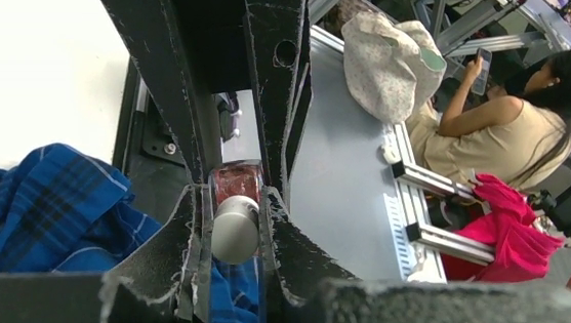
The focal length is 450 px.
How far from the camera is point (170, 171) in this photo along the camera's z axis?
52.8 centimetres

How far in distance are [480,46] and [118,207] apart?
2.69 meters

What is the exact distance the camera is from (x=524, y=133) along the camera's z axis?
1408mm

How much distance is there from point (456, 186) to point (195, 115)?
2.810 feet

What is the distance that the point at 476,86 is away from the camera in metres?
1.70

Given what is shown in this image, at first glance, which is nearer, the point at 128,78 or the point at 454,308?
the point at 454,308

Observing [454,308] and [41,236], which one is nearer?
[454,308]

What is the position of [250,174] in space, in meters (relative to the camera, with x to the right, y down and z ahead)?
(-0.013, 0.005, 0.164)

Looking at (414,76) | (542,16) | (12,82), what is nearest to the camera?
(12,82)

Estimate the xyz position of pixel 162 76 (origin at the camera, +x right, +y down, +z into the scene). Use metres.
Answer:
(-0.046, -0.031, 0.160)

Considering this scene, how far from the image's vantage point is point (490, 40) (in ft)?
9.18

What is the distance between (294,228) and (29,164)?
358mm

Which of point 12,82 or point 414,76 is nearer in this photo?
point 12,82

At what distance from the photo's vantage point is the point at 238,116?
1.913 ft

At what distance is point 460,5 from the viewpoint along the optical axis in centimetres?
273.4

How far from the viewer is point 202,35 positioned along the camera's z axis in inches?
7.03

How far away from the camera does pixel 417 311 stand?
0.03 m

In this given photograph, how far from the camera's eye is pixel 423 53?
808 mm

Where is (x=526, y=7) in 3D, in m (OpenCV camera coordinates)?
(1.410, -0.908, 2.705)

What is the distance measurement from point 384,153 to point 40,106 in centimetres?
60.4

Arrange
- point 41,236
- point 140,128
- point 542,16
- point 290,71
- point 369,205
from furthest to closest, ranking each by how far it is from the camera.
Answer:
point 542,16, point 369,205, point 140,128, point 41,236, point 290,71

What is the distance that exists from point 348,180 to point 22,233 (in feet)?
1.70

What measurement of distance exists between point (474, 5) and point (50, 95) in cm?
267.2
